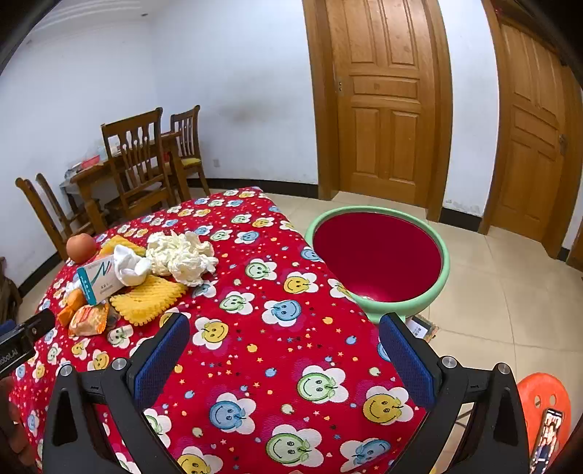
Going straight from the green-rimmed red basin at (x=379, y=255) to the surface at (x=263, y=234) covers twenty-eight centimetres.
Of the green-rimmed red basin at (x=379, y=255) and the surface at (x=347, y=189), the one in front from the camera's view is the green-rimmed red basin at (x=379, y=255).
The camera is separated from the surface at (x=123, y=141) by eighty-eight centimetres.
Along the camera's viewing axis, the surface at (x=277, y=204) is one hundred eighty-two centimetres out.
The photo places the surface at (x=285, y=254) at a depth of twenty-nine centimetres.
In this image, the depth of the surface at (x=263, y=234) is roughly thirty-four centimetres.
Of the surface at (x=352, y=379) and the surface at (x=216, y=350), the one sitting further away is the surface at (x=216, y=350).
